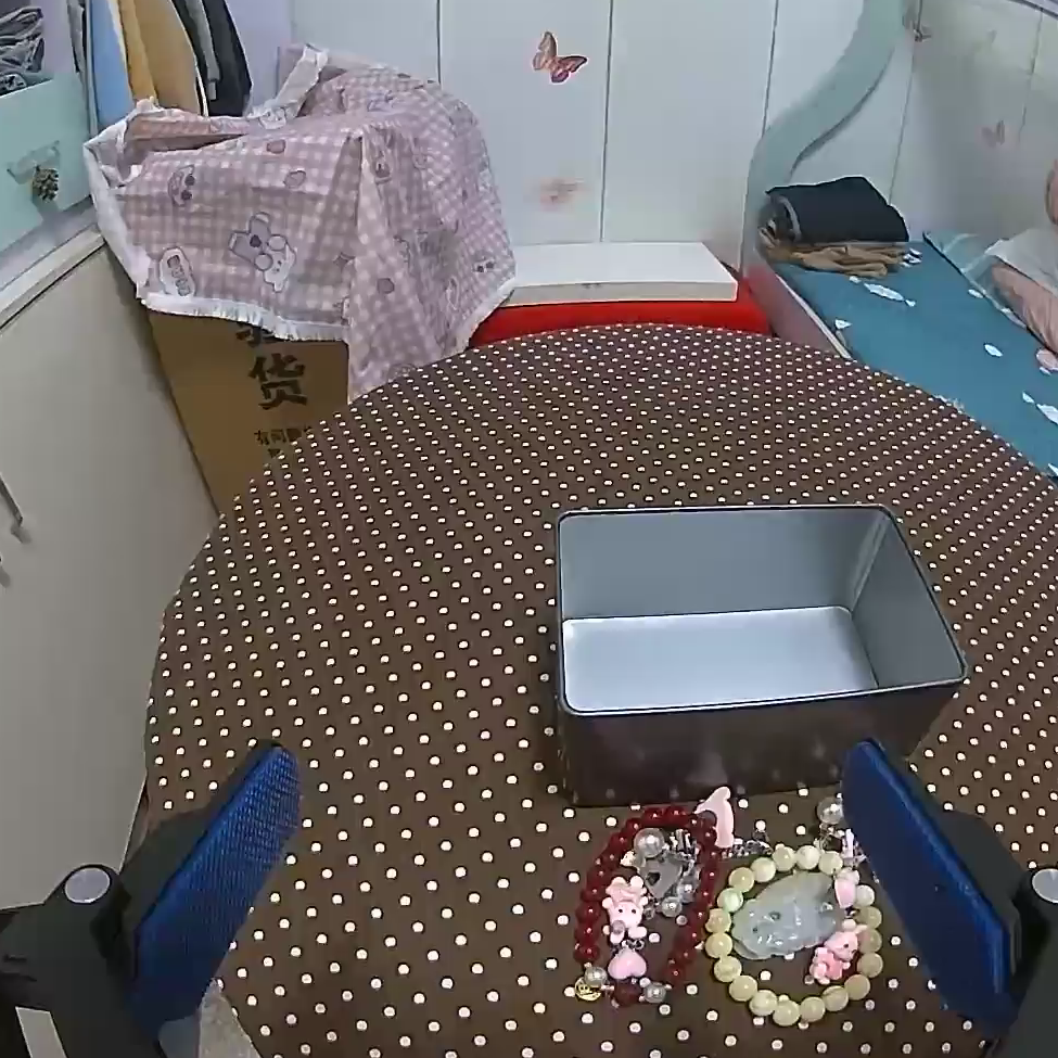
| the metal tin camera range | 30.2 cm. |
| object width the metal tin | 11.5 cm. |
